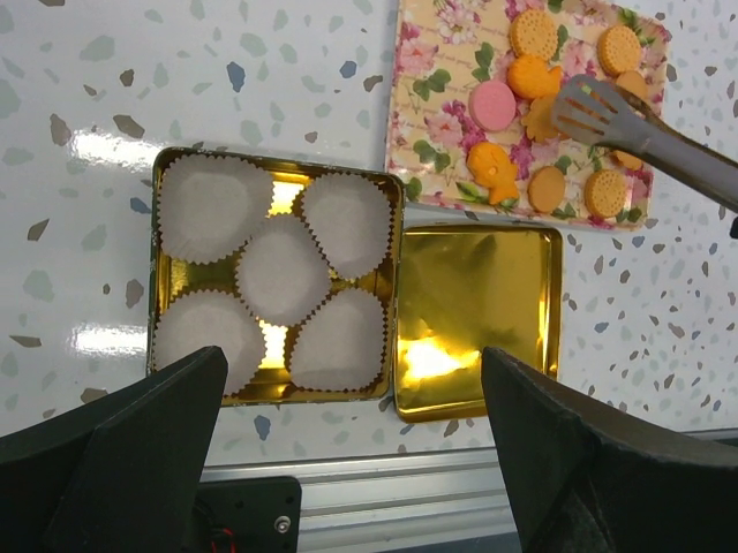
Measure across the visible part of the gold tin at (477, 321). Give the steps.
True size ≈ 17.9 cm
Opposite edges: (474, 416), (482, 225)
Size in pixels = √((482 − 474)² + (416 − 225)²) = 191 px
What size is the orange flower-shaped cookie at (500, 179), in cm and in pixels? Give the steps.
True size ≈ 6.1 cm
Opposite edges: (476, 145), (513, 198)
Size in pixels = √((513 − 476)² + (198 − 145)²) = 65 px
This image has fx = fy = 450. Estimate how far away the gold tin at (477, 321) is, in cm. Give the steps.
Distance = focal length × true size ÷ size in pixels = 450 × 17.9 ÷ 191 = 42.2 cm
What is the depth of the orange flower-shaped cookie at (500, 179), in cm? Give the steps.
Distance = focal length × true size ÷ size in pixels = 450 × 6.1 ÷ 65 = 42.2 cm
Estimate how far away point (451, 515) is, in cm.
42.9
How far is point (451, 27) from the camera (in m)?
0.385
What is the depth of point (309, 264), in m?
0.334
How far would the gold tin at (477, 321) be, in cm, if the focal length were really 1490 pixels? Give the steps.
Distance = focal length × true size ÷ size in pixels = 1490 × 17.9 ÷ 191 = 139.6 cm
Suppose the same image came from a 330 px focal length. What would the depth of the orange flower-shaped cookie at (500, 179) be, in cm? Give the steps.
Distance = focal length × true size ÷ size in pixels = 330 × 6.1 ÷ 65 = 31.0 cm
